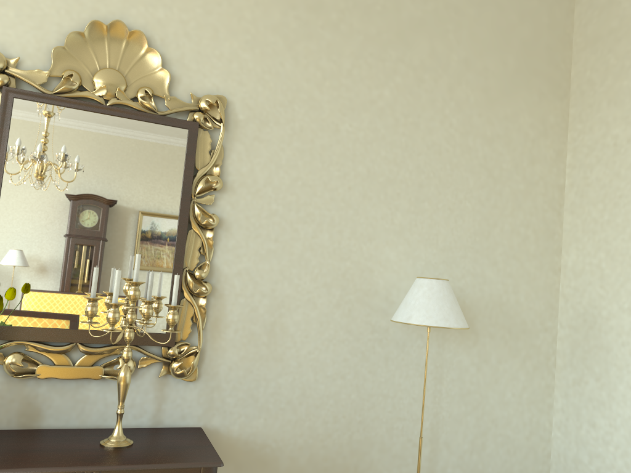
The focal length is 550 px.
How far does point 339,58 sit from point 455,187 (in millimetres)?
983

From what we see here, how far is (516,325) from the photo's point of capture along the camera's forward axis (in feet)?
10.7

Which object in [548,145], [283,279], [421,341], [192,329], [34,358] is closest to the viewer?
[34,358]

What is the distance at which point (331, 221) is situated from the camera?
9.37 feet

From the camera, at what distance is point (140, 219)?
2.46 metres

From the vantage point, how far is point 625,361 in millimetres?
2933

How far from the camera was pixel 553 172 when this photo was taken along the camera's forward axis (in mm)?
3428

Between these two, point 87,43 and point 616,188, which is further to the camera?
point 616,188

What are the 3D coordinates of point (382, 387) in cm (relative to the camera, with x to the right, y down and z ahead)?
(36, 81, 293)

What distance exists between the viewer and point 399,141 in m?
3.03

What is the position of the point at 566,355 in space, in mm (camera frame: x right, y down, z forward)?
(1517, 721, 3302)

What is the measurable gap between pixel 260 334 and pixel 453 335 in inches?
44.8

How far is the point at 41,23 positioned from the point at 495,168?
249 centimetres

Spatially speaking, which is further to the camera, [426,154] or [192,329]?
[426,154]

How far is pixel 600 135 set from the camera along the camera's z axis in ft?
10.7

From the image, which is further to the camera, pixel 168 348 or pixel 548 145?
pixel 548 145

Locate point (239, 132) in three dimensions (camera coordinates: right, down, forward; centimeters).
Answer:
(-38, -51, 270)

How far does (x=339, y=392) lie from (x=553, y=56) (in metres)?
2.48

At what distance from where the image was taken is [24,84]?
7.73 feet

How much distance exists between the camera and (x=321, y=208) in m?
2.84

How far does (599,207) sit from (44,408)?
10.1 feet

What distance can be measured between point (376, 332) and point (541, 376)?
117cm

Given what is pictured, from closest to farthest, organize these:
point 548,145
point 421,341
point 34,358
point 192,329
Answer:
1. point 34,358
2. point 192,329
3. point 421,341
4. point 548,145
